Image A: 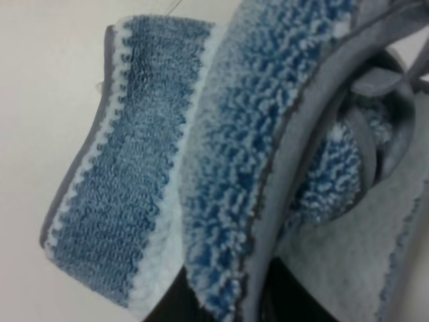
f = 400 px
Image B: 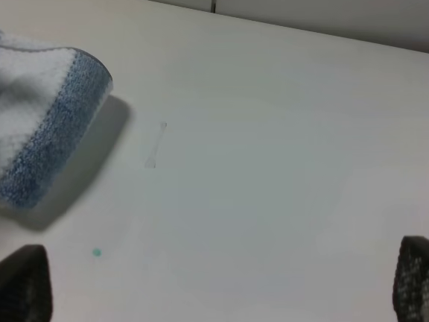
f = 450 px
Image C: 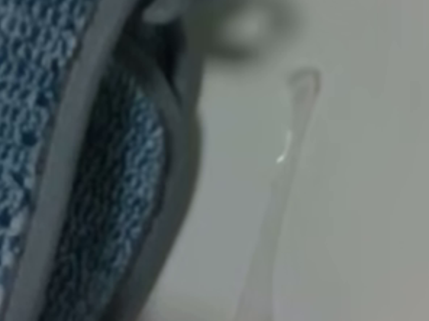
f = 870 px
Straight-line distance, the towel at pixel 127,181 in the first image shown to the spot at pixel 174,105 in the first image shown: 48 millimeters.
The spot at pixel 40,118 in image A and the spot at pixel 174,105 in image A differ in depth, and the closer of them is the spot at pixel 174,105 in image A.
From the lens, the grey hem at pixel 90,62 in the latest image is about 170 millimeters away.
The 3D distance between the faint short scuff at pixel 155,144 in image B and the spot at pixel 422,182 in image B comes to 288 millimeters.
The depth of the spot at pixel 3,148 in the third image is 169 millimeters.
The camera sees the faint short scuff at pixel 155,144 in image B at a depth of 484 millimeters.
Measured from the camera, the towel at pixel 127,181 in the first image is 213 millimeters away.
